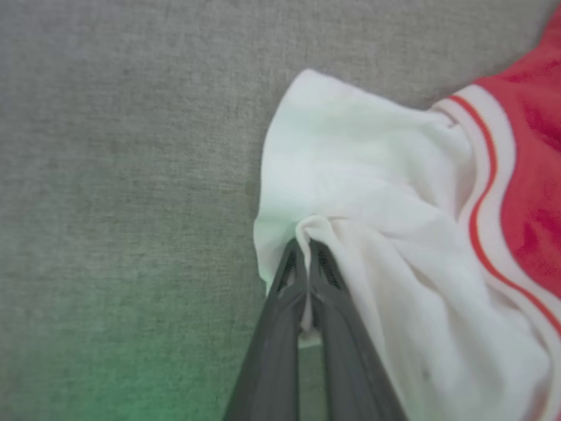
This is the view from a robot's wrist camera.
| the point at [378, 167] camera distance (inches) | 3.7 |
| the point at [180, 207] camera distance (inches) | 3.6 |
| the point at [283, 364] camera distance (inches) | 2.4 |
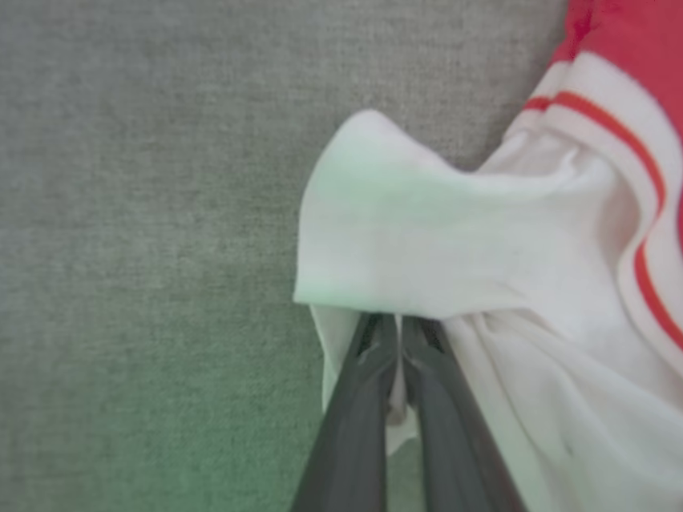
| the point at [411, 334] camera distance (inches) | 3.2 |
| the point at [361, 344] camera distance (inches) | 3.1 |
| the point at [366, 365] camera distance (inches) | 2.9 |
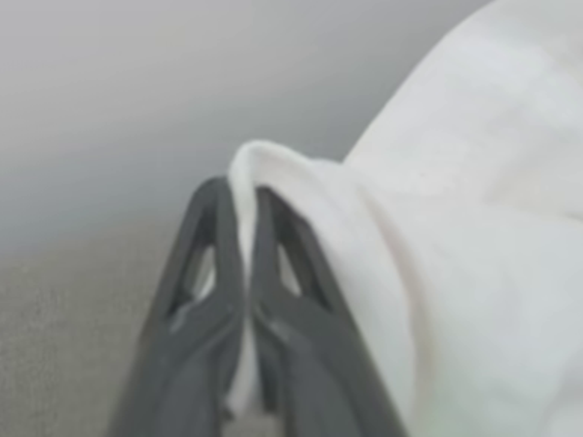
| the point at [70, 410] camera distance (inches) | 14.4 |
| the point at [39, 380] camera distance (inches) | 14.8 |
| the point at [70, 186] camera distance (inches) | 20.1 |
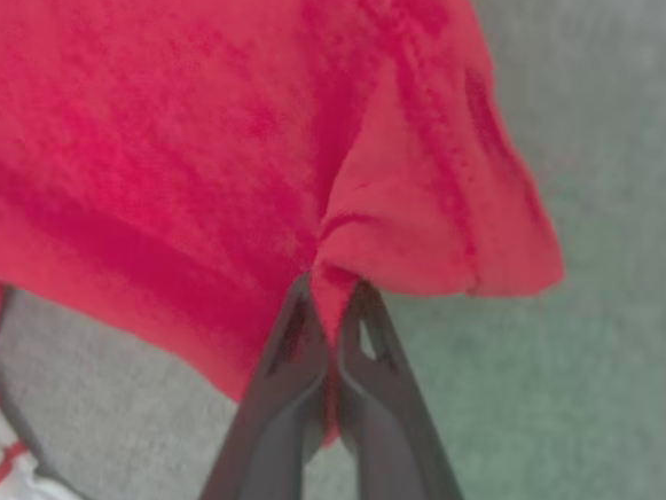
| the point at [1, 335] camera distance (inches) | 5.9 |
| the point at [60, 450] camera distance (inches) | 6.2 |
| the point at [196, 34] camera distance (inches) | 4.6 |
